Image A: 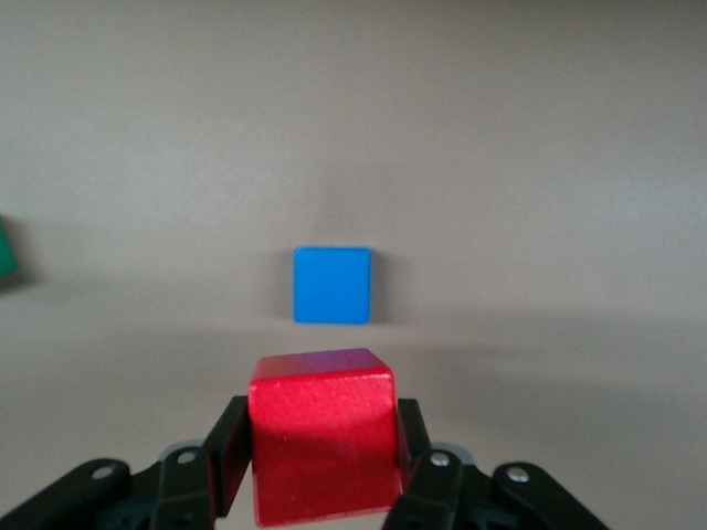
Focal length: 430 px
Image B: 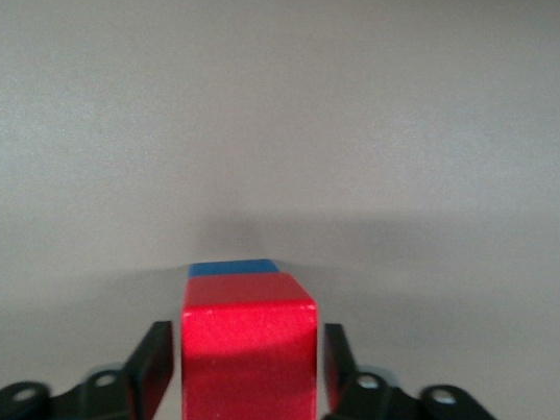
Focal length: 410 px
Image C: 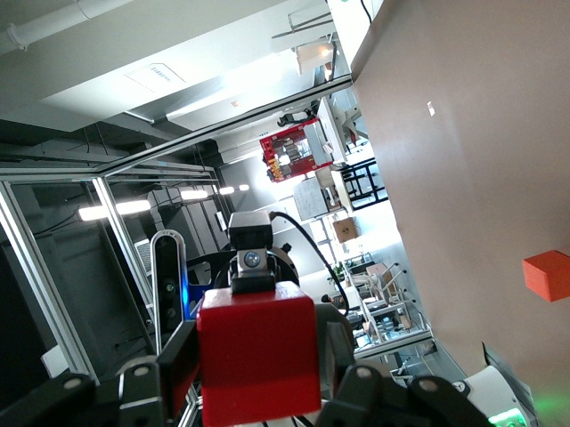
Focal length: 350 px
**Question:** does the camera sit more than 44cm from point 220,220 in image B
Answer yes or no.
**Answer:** No.

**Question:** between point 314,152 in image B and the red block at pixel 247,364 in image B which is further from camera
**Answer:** point 314,152 in image B

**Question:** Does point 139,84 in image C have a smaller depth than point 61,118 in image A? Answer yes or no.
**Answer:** No.

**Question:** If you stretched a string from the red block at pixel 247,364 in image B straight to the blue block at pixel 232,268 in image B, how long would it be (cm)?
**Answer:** 8.2

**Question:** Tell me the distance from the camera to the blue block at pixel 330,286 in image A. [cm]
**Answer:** 25.8

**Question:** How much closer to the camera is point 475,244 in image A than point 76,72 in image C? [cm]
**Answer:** 230.8

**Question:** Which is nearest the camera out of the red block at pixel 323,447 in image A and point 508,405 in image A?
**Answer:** red block at pixel 323,447 in image A

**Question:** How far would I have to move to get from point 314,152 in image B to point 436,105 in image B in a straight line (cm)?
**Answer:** 8.6

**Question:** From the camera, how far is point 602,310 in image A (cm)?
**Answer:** 31.3

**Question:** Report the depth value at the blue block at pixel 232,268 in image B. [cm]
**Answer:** 22.6

